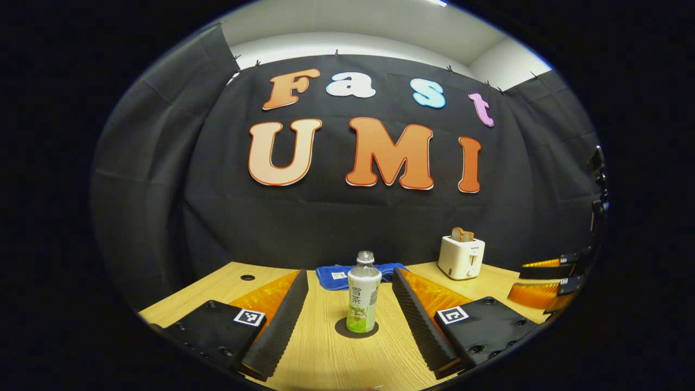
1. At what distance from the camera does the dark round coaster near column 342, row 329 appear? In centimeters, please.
26.1 centimeters.
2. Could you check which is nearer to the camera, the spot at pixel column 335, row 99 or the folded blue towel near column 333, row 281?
The folded blue towel near column 333, row 281.
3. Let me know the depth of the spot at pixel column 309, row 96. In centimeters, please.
64.4 centimeters.
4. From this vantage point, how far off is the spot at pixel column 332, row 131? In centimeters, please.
62.1 centimeters.
